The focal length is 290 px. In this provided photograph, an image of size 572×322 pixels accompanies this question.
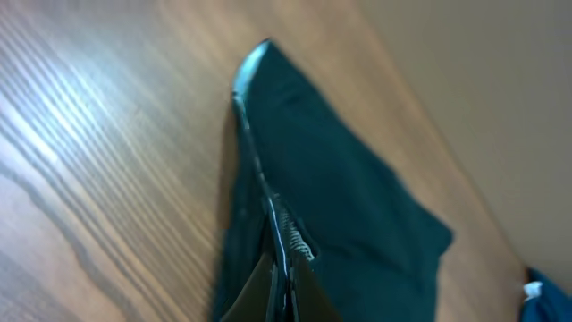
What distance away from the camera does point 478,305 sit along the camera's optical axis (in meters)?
0.59

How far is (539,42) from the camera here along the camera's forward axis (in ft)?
1.46

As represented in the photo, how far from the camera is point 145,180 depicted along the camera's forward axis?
1.032 feet

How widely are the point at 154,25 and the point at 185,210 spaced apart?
9.12 inches

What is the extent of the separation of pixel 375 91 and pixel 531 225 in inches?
19.17

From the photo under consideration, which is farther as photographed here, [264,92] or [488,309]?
[488,309]

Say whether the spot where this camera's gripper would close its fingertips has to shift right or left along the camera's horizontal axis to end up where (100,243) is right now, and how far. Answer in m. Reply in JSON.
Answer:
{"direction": "left", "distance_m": 0.182}

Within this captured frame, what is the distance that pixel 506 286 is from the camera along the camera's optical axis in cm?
66.1

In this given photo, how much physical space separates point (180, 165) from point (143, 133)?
0.05 metres

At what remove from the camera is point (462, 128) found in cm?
61.6

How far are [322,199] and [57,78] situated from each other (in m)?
0.35

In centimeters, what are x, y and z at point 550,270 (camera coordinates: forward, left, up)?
(70.0, -64.4, -26.5)

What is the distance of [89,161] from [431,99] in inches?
24.48

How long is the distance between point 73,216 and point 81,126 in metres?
0.09

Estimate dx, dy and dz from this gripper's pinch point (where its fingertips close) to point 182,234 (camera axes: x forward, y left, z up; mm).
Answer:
(228, 115, -48)

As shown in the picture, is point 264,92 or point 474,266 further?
point 474,266

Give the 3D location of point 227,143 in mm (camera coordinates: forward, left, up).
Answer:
(375, 76, 23)

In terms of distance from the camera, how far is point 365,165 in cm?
49.0

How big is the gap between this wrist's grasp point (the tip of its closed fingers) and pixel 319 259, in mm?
338

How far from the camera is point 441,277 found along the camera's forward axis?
54.6cm

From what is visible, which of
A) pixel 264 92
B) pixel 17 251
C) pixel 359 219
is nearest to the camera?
pixel 17 251

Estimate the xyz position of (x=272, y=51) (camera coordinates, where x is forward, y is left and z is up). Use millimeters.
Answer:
(434, 22, 165)

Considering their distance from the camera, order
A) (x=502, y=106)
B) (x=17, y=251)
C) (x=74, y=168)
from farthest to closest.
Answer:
(x=502, y=106) > (x=74, y=168) > (x=17, y=251)

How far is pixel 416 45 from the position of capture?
569 millimetres

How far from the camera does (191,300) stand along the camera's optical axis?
0.31 meters

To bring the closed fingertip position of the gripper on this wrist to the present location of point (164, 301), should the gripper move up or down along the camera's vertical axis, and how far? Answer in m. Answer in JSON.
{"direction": "down", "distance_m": 0.112}
